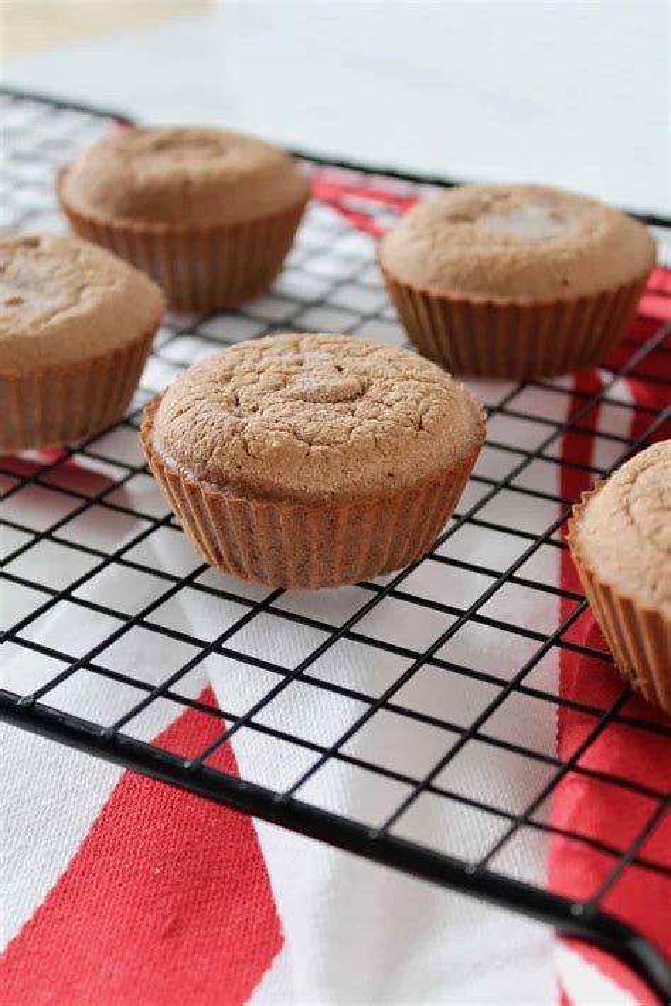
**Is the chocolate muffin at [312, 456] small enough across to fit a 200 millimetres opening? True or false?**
true

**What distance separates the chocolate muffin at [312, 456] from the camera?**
445 millimetres

